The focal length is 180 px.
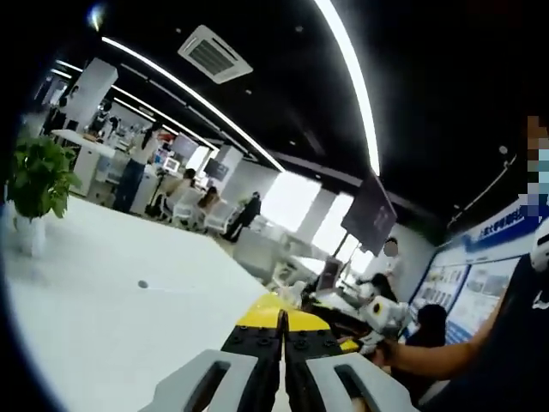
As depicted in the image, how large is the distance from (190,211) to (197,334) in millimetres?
2569

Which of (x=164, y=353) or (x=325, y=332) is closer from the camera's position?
(x=325, y=332)

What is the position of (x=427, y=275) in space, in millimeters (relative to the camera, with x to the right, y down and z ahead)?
(3034, 1124, 2809)

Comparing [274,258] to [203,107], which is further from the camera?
[203,107]

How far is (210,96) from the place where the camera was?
293.0 centimetres

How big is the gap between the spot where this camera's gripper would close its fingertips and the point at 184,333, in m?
0.451

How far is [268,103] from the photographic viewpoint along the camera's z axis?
2.622 meters

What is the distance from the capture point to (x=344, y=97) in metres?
1.756

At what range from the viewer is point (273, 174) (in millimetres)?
5620

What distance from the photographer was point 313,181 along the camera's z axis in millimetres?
5193

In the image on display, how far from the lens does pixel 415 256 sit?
3.371m

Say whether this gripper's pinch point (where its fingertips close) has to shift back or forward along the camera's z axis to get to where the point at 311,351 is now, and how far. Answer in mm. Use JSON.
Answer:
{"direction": "back", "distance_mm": 67}

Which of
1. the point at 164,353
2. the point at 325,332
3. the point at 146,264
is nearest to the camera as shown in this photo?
the point at 325,332

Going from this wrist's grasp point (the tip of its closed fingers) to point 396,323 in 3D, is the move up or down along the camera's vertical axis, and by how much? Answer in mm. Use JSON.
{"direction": "down", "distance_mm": 149}

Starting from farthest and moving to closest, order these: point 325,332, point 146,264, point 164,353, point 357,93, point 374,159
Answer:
point 374,159
point 357,93
point 146,264
point 164,353
point 325,332

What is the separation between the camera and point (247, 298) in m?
0.778

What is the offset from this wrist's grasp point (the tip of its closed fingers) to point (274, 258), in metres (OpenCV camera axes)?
(-0.086, 0.290, 1.560)

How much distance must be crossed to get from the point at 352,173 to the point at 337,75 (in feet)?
8.386

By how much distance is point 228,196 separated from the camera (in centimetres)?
608.0

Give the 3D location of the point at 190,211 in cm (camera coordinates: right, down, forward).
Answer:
(-148.1, -17.4, 263.6)

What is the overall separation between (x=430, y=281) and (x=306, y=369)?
3874 millimetres

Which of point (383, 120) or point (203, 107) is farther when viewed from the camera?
point (203, 107)

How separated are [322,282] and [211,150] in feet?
20.716

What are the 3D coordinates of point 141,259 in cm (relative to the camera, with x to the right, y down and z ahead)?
(-54.9, 14.4, 53.6)

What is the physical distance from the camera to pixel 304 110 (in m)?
2.426

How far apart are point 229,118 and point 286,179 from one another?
8.699 feet

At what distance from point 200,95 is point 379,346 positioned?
4199mm
